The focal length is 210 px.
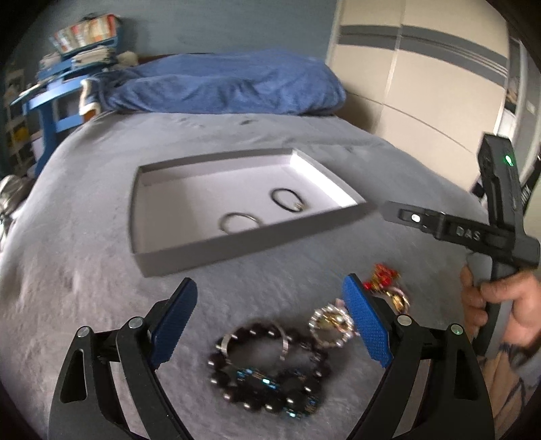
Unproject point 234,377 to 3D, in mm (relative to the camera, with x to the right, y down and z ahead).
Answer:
(-26, 110, 117)

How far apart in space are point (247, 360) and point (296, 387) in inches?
1.71

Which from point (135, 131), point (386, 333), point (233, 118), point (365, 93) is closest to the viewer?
point (386, 333)

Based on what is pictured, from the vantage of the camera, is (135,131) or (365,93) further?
(365,93)

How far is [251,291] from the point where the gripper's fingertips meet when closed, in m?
0.064

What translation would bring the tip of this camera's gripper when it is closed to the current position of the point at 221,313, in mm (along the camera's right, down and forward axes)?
(-42, 42, 33)

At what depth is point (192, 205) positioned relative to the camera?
0.269 m

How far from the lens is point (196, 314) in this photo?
0.516 ft

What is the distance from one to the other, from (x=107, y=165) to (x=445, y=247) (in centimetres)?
68.5

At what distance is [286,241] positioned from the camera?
236 millimetres

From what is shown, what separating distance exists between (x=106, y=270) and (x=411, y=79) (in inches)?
68.72

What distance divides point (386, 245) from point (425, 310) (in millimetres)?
111

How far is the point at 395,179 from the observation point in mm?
470

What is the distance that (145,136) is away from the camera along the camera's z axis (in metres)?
0.477

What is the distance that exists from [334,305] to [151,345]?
165mm

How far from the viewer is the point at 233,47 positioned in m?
1.242

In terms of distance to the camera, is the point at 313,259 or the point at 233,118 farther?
the point at 233,118

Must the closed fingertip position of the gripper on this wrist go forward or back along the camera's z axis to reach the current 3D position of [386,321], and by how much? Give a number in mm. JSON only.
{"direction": "back", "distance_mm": 61}

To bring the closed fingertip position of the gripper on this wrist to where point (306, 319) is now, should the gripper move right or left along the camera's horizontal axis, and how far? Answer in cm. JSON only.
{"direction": "right", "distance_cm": 3.2}

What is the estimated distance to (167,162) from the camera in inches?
11.36

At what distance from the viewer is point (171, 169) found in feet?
0.977

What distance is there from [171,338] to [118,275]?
14.9 centimetres

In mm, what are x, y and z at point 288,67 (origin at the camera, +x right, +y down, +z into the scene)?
(100, -862, 909)

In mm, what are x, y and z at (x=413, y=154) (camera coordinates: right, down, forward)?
(988, -479, 1144)

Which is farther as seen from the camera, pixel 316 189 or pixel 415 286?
pixel 316 189

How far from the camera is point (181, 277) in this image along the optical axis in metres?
0.182

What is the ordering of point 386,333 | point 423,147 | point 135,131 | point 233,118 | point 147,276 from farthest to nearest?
point 423,147, point 233,118, point 135,131, point 147,276, point 386,333
